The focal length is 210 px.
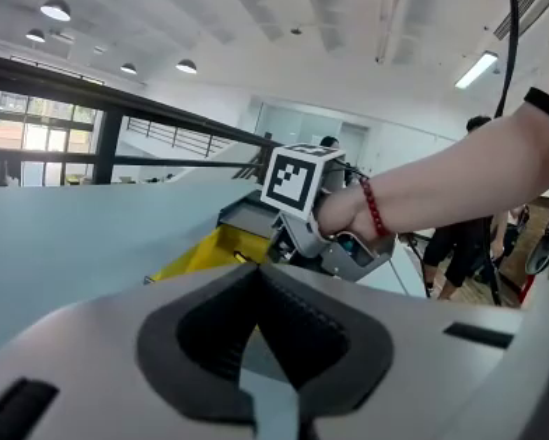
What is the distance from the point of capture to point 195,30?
3528mm

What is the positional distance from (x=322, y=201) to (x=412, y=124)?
5253 mm

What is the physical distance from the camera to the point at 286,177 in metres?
0.234

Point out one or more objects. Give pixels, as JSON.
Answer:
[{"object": "black railing", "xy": [18, 76]}, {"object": "strip light", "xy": [476, 70]}]

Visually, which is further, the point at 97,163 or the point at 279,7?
the point at 279,7

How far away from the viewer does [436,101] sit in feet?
11.883

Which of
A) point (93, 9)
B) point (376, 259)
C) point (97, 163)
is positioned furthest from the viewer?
point (93, 9)

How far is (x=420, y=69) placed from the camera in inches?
134.82

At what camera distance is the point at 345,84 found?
406.8 centimetres

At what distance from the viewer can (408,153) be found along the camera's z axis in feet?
14.431

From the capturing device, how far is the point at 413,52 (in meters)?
2.931

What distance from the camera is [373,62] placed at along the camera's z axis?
3.674m

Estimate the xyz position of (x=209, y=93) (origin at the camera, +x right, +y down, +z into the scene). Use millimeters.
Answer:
(-1832, -3511, 5030)

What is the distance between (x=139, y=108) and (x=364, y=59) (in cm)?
513.3

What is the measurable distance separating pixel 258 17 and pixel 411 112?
3944 millimetres

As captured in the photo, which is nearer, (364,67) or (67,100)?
(67,100)

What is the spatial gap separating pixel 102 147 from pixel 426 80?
5.663 m

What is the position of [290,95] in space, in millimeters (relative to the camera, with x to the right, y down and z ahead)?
(438, -2955, 4507)
